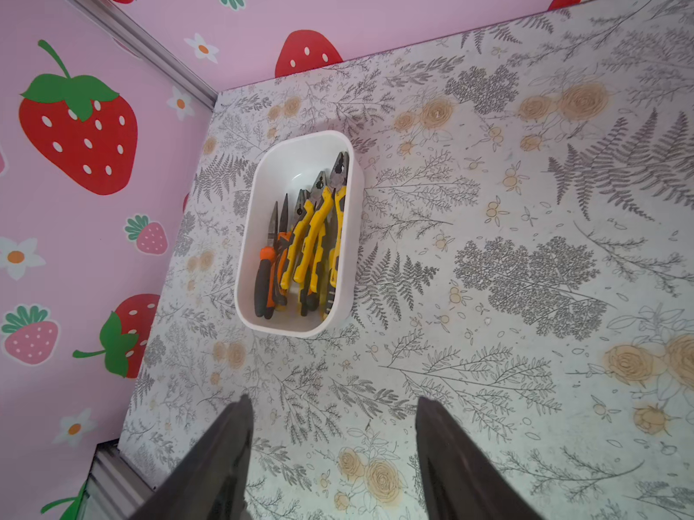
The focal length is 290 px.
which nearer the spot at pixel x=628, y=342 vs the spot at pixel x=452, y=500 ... the spot at pixel x=452, y=500
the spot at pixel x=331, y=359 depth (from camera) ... 15 inches
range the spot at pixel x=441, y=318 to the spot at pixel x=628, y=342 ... 6 inches
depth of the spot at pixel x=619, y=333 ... 11 inches
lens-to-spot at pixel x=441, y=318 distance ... 13 inches
